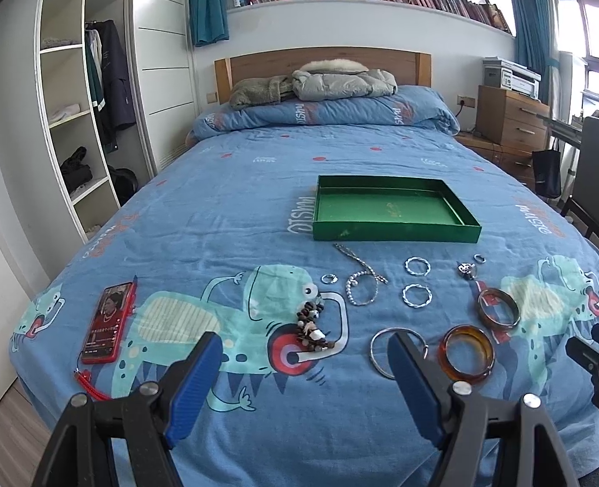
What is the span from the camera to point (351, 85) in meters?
1.270

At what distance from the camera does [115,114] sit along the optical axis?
1.045 metres

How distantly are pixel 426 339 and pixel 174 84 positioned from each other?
1.998 m

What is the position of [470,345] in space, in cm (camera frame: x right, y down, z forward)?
(20.5, 11.9, 25.5)

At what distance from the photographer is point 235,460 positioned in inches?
7.70

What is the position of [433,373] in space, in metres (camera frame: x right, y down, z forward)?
(0.046, 0.044, 0.076)

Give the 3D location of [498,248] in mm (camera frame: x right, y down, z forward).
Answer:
(362, 3, 388)

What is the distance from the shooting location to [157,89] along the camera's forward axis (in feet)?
4.272

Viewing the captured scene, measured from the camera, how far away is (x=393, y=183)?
58.5 cm

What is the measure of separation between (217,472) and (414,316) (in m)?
0.292

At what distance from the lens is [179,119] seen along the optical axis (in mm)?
1613

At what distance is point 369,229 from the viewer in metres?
0.417

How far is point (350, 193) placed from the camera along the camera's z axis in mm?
579

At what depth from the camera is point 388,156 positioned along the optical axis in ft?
2.715

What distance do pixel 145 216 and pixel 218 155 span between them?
0.476 m

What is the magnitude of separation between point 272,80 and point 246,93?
179 millimetres

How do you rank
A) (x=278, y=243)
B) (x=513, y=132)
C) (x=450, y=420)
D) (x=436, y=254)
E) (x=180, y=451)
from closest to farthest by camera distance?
1. (x=450, y=420)
2. (x=180, y=451)
3. (x=436, y=254)
4. (x=278, y=243)
5. (x=513, y=132)

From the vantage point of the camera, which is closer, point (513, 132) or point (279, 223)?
point (279, 223)

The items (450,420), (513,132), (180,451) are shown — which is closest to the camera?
(450,420)

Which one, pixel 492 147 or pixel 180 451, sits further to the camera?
pixel 492 147

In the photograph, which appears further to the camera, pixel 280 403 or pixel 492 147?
pixel 492 147

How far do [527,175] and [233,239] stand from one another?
218.2cm

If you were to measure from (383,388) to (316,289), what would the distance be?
161 mm
